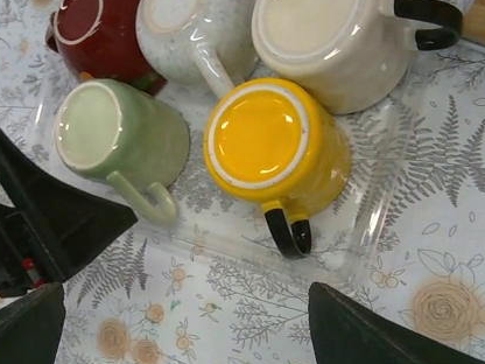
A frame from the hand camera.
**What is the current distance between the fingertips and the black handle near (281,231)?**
It's 171 mm.

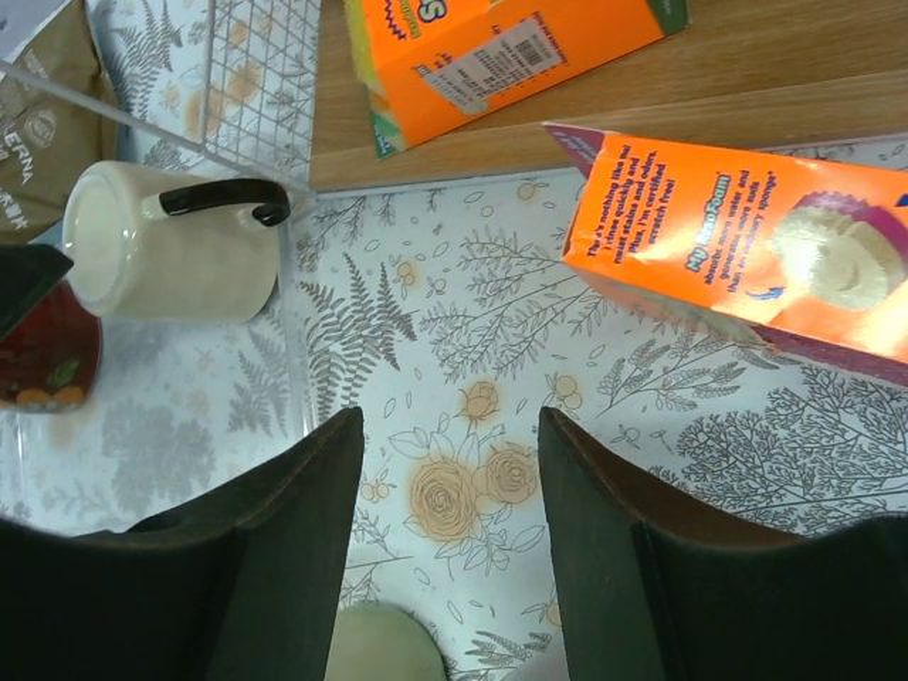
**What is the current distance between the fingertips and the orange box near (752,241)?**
It's 87 mm.

